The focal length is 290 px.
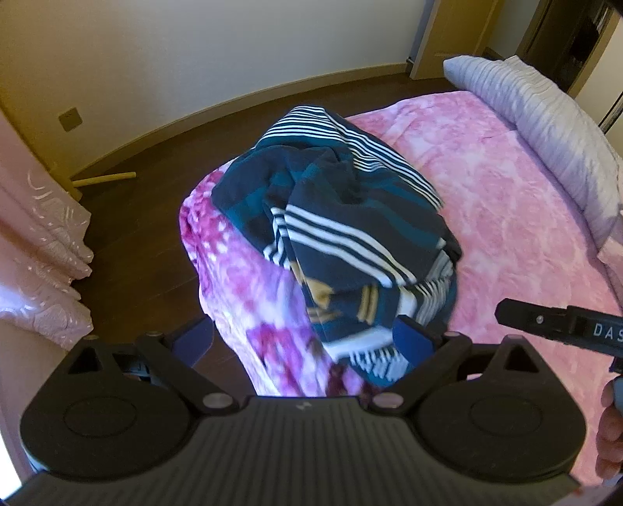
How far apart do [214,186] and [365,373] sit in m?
0.308

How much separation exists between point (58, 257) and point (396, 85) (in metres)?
1.822

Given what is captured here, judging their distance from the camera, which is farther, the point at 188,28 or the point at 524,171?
the point at 188,28

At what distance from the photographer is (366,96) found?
1.384 meters

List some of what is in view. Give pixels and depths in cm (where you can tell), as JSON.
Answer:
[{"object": "wall", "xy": [195, 51], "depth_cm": 81.3}, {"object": "pale ribbed pillow", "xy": [545, 129]}, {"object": "striped garment", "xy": [343, 241], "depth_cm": 28.8}, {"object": "pink bedspread", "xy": [518, 218], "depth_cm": 47.6}, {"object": "dark wooden floor", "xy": [148, 241], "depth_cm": 87.7}, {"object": "pink curtain", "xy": [35, 257]}]

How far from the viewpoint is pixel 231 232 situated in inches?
14.38

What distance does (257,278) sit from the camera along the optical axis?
34.6 centimetres

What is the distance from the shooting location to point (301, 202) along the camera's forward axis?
1.068ft

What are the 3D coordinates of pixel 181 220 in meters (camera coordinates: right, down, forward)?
(-0.205, -0.041, 0.446)

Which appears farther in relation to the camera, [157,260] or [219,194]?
[157,260]

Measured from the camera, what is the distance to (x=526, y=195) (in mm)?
509

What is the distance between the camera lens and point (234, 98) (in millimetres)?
1113

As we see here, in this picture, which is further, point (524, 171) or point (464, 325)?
point (524, 171)

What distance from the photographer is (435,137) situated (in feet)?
1.677

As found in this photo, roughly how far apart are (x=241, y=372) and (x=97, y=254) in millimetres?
644

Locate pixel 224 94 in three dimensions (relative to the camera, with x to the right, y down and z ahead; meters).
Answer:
(-0.341, -0.636, 1.066)

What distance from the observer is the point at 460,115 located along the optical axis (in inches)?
22.27

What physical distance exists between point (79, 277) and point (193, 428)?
95.6 centimetres
